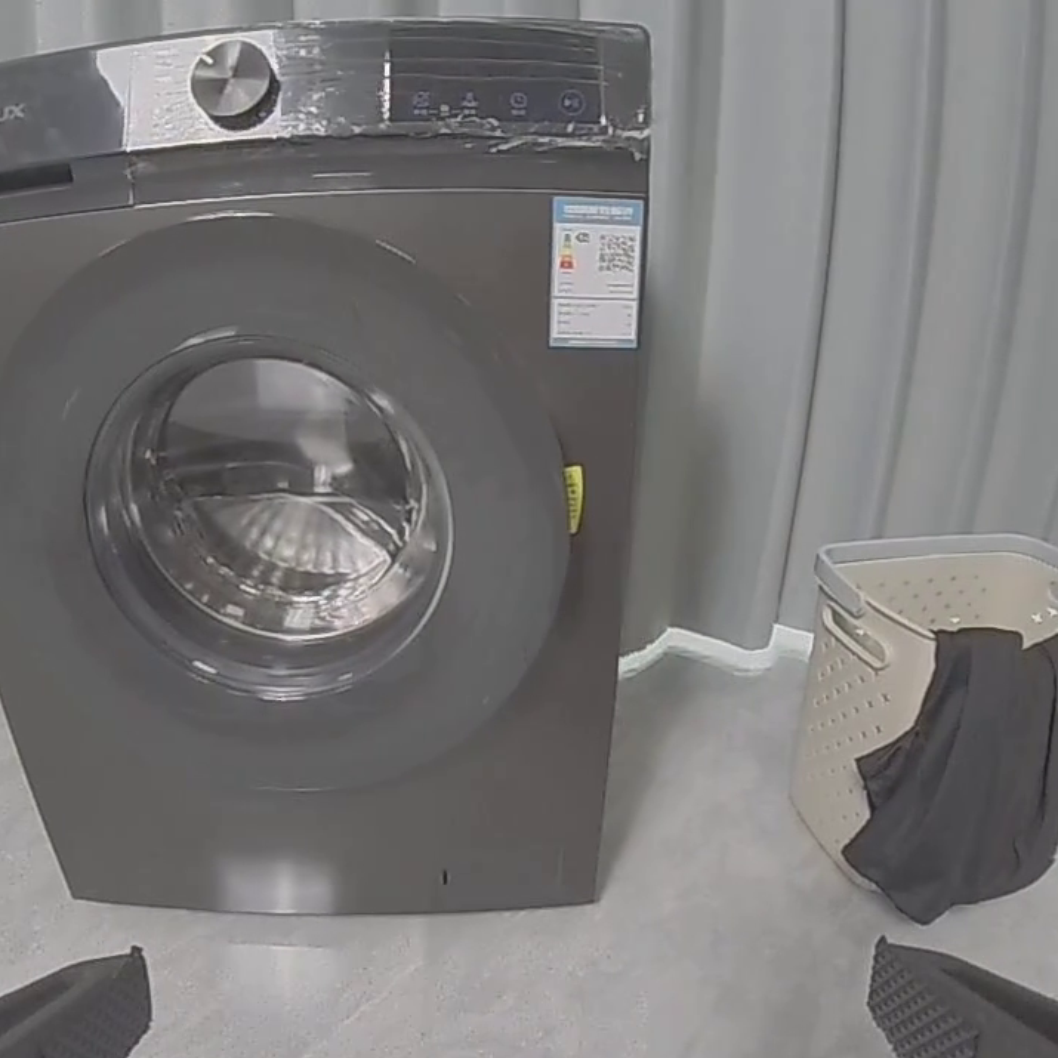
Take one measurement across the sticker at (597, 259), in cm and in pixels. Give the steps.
Physical size ≈ 10.9 cm
Edges: (595, 346), (599, 197)
Size in pixels = √((599 − 595)² + (346 − 197)²) = 149 px
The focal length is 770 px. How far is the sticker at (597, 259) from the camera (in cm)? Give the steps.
Depth = focal length × physical size ÷ size in pixels = 770 × 10.9 ÷ 149 = 56.3 cm
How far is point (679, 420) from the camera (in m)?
1.161
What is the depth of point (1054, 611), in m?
0.869
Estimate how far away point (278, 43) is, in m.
0.459
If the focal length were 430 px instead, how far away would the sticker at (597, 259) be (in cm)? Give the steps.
Depth = focal length × physical size ÷ size in pixels = 430 × 10.9 ÷ 149 = 31.5 cm
